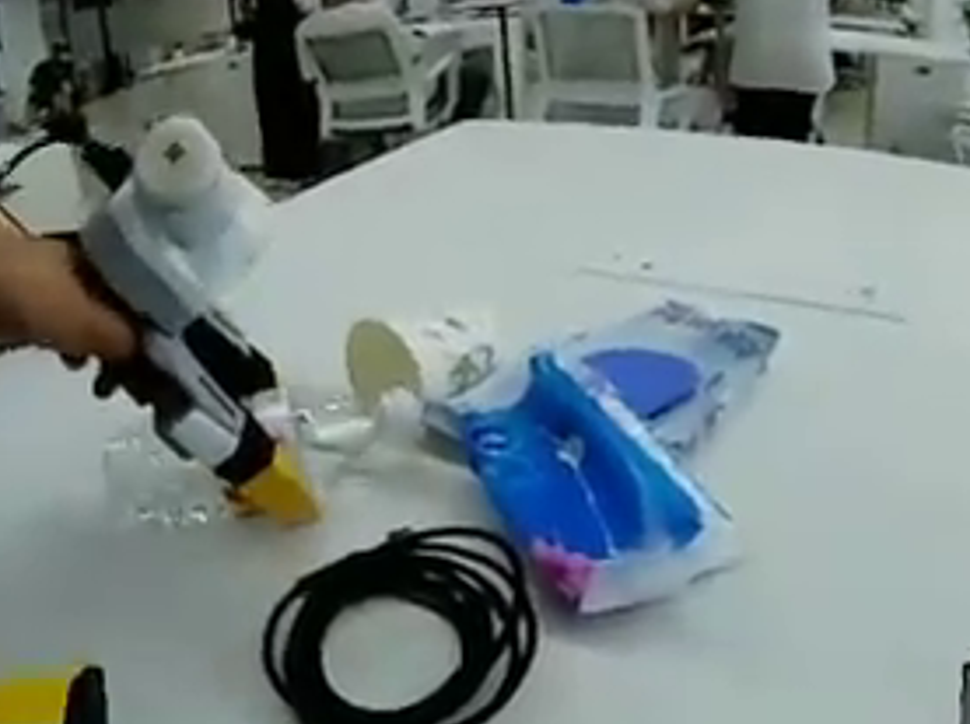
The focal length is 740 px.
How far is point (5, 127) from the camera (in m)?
4.632
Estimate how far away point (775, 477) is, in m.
0.389
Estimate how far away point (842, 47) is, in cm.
260.8
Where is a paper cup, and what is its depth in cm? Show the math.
Position in the image: (439, 355)
Edge pixels: (347, 367), (497, 352)
Span in the image = sqrt((497 - 347)**2 + (367 - 352)**2) = 151 px
Physical span ~ 9.3 cm
Distance = focal length * physical span / span in the image = 740 * 9.3 / 151 = 45.6 cm
